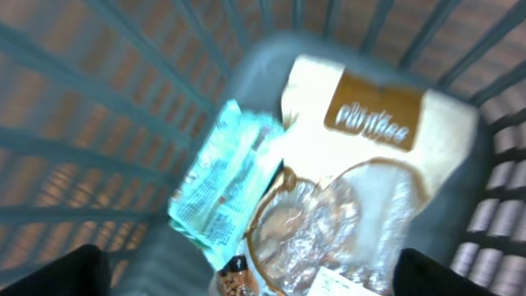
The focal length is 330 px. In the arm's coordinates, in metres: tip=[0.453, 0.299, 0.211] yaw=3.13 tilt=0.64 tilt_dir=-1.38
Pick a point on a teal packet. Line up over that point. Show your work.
Teal packet: pixel (218, 195)
Going straight down, the gripper lands at: (278, 225)
Error right in the image ≈ -0.046 m
Error up in the image ≈ 0.023 m
Image right, in the arm's axes = (cos(yaw), sin(yaw)) = (cos(3.13), sin(3.13)) = (-1.000, 0.012)
Image up, in the arm's axes = (-sin(yaw), cos(yaw)) = (-0.012, -1.000)
Move = error right × image right + error up × image up = -0.046 × (-1.000, 0.012) + 0.023 × (-0.012, -1.000) = (0.046, -0.024) m
Goal = tip + move = (0.453, 0.299) + (0.046, -0.024) = (0.499, 0.275) m
Distance to move = √(0.046² + (-0.024)²) = 0.052 m
Lined up before the move (within 0.02 m)? 0.052 ≥ 0.02, so no
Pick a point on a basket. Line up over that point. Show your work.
Basket: pixel (89, 58)
Going straight down, the gripper lands at: (278, 225)
Error right in the image ≈ -0.080 m
Error up in the image ≈ 0.083 m
Image right, in the arm's axes = (cos(yaw), sin(yaw)) = (cos(3.13), sin(3.13)) = (-1.000, 0.012)
Image up, in the arm's axes = (-sin(yaw), cos(yaw)) = (-0.012, -1.000)
Move = error right × image right + error up × image up = -0.080 × (-1.000, 0.012) + 0.083 × (-0.012, -1.000) = (0.079, -0.084) m
Goal = tip + move = (0.453, 0.299) + (0.079, -0.084) = (0.532, 0.215) m
Distance to move = √(0.079² + (-0.084)²) = 0.115 m
Lined up before the move (within 0.02 m)? 0.115 ≥ 0.02, so no
